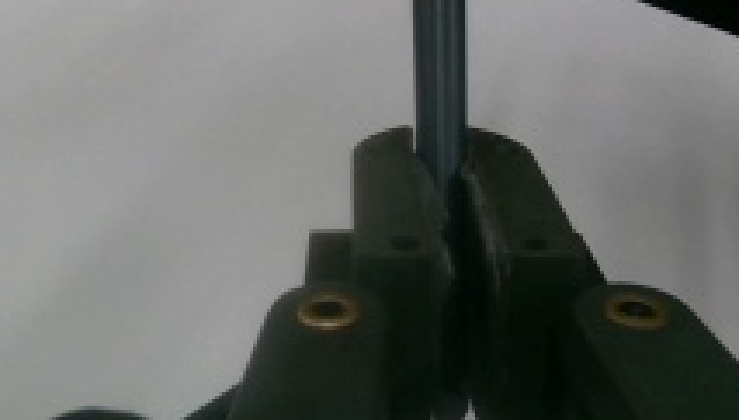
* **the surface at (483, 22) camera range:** 39 centimetres.
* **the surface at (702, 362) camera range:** 7 centimetres.
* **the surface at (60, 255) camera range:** 22 centimetres.
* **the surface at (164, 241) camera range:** 23 centimetres.
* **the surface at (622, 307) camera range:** 7 centimetres.
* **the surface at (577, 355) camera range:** 7 centimetres.
